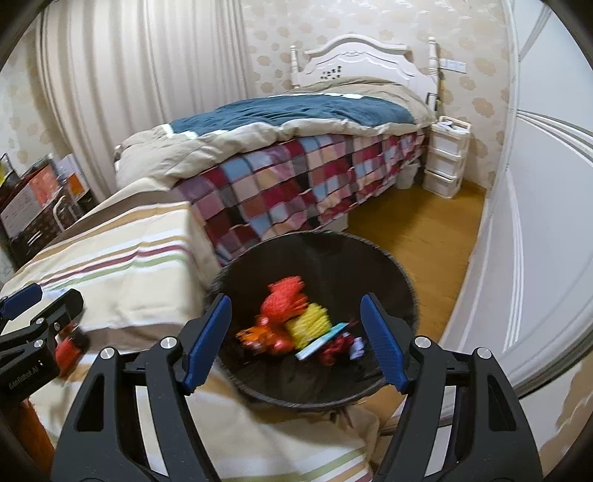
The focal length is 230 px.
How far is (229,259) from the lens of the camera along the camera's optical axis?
0.602m

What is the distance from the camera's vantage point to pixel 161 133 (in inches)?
35.25

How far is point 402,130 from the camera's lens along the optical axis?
40.20 inches

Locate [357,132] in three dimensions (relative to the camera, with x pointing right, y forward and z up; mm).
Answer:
(231, 776, 404)

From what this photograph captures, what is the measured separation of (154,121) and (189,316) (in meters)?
2.076

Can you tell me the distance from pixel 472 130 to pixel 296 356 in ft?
6.487

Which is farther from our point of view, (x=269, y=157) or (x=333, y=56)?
(x=333, y=56)

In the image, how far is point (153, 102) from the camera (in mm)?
1408

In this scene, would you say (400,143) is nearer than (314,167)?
No

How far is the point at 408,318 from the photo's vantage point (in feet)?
0.779

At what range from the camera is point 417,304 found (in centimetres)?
24.1

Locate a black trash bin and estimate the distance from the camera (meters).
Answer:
[370,259], 0.333 meters

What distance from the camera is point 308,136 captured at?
2.218ft

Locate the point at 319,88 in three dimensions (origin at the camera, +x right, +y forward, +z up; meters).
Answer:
(0.207, 1.739, 1.372)

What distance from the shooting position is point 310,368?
0.297 meters

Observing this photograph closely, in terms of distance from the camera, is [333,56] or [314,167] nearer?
[314,167]

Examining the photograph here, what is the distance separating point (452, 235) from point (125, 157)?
5.479 ft

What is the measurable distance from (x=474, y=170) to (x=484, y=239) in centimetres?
109.6
